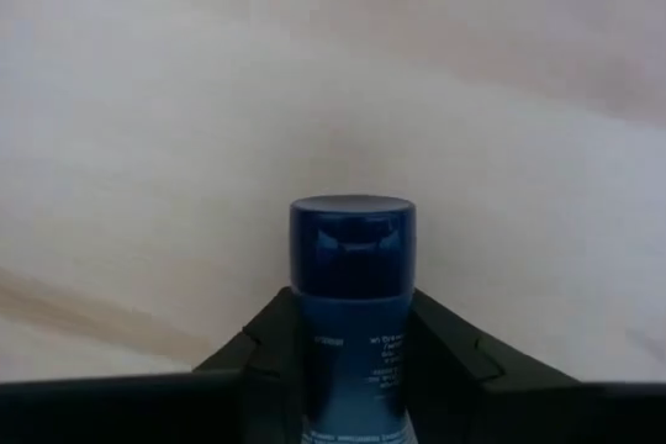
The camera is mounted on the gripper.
Check whether the dark blue mini bottle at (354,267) sits less than 6.4 centimeters away from the jaw tips. Reply YES or NO.
Answer:
YES
